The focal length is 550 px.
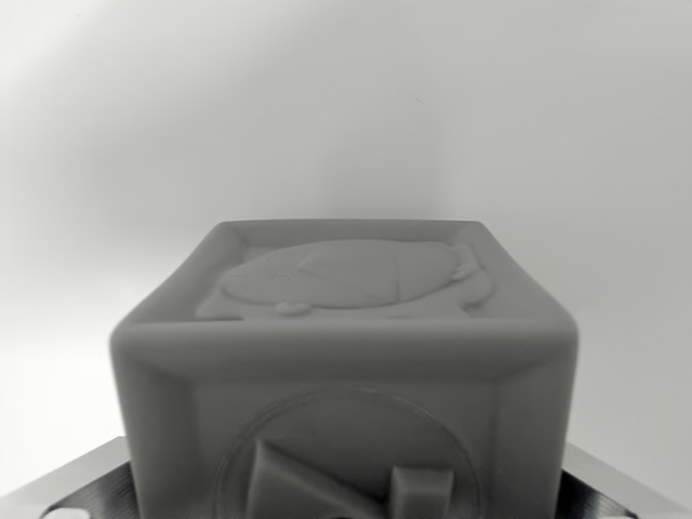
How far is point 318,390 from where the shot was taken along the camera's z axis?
7.0cm

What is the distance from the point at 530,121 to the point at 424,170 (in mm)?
25

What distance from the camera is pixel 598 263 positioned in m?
0.128

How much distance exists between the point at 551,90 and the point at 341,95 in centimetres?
4.5

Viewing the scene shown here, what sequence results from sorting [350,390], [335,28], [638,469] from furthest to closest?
[638,469] → [335,28] → [350,390]

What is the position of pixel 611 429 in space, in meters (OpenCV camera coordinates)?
(0.066, 0.043, 0.141)

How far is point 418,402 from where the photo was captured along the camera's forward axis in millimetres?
70

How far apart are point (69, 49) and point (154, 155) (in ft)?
0.088

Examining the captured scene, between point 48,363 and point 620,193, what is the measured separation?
142 millimetres

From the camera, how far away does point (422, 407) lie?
0.232 ft

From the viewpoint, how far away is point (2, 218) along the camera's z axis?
127 millimetres

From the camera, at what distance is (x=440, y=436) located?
0.072 m

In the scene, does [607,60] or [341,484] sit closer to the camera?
[341,484]

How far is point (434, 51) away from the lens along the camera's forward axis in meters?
0.115

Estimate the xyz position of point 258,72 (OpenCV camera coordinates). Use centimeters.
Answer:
(-2.0, -4.0, 11.7)

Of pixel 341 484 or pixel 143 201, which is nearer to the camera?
pixel 341 484

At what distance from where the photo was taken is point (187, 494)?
2.99 inches

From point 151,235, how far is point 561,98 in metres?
0.096

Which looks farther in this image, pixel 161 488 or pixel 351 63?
pixel 351 63

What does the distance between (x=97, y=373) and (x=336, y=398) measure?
0.092 meters

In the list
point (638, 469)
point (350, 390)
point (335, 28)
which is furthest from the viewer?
point (638, 469)

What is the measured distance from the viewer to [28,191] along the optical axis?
0.125 m

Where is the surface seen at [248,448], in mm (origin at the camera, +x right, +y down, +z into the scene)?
(-14, 25, 73)
